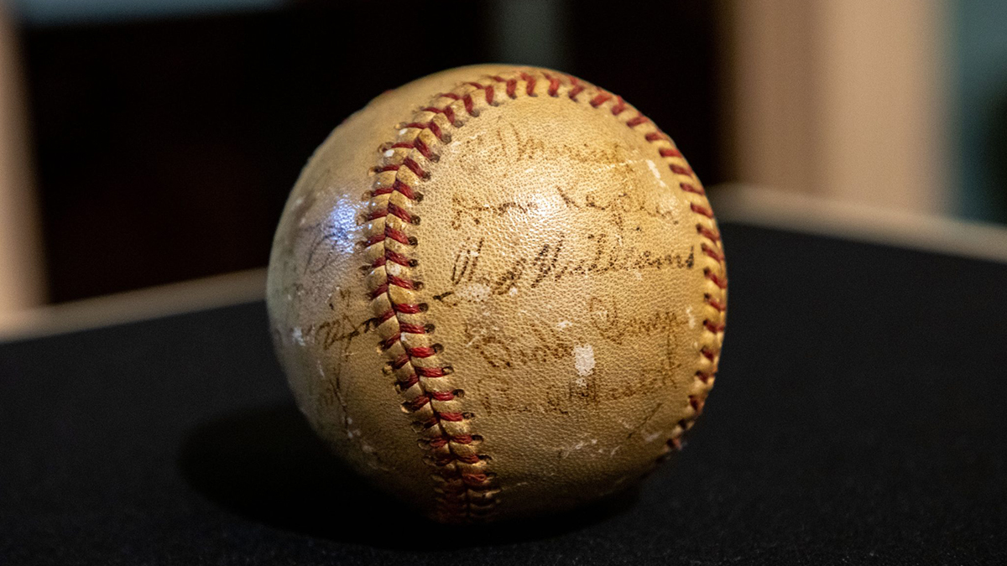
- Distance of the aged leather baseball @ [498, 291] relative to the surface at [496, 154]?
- Approximately 0.9 inches.
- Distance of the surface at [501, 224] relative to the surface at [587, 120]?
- Approximately 1.1 inches.
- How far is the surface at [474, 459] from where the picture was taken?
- Roughly 10.1 inches.
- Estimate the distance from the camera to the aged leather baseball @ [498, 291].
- Approximately 9.9 inches.
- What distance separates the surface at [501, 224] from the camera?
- 10.0 inches from the camera.
